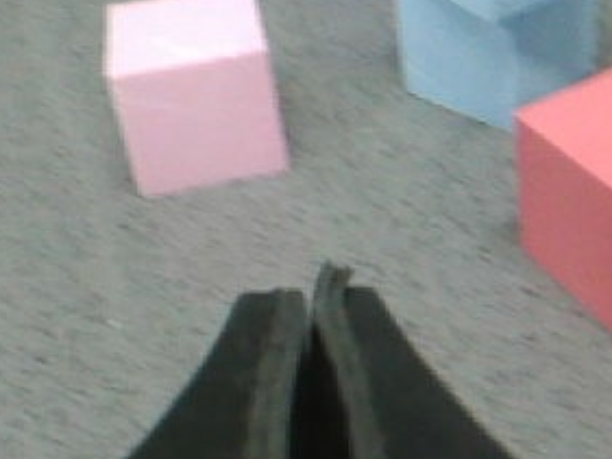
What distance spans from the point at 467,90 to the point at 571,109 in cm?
10.0

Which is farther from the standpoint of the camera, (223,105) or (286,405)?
(223,105)

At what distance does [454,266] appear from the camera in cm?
38.2

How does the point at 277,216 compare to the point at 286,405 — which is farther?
the point at 277,216

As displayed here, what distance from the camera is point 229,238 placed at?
0.41 m

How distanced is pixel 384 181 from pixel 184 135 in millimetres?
82

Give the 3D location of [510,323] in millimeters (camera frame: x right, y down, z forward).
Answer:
(67, 30, 358)

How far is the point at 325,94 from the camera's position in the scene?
0.48 metres

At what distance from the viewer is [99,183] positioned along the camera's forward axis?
45.3 centimetres

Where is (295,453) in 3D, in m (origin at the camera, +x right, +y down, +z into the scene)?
(-0.001, 0.019, 0.095)

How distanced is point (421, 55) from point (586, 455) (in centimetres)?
19.2

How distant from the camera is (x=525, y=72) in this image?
1.376ft

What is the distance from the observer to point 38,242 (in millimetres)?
428

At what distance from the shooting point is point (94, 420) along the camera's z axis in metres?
0.35

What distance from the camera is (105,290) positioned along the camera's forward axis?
1.316 feet

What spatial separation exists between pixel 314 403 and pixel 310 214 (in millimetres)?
312

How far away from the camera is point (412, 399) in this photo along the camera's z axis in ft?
0.30

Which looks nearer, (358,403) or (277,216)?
(358,403)

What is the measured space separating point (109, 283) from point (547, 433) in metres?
0.17

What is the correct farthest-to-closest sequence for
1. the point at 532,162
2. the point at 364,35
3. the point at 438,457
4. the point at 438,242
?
1. the point at 364,35
2. the point at 438,242
3. the point at 532,162
4. the point at 438,457

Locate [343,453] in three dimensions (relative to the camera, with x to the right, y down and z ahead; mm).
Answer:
(3, 18, 88)

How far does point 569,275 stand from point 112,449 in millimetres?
158

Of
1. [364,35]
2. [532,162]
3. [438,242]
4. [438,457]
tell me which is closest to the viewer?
[438,457]
